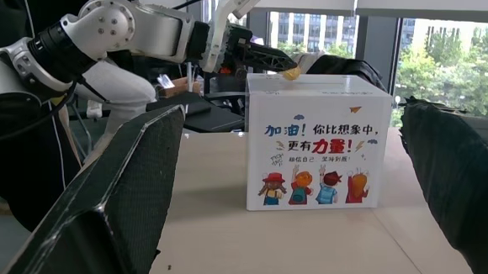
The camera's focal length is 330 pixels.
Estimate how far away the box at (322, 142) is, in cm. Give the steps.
Physical size ≈ 16.0 cm
Edge pixels: (247, 142), (385, 142)
Apparent size = 385 - 247 = 138 px
Depth = focal length × physical size / apparent size = 330 × 16.0 / 138 = 38.3 cm
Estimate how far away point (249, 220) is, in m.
0.379
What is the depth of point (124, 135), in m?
0.074
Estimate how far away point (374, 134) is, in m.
0.382
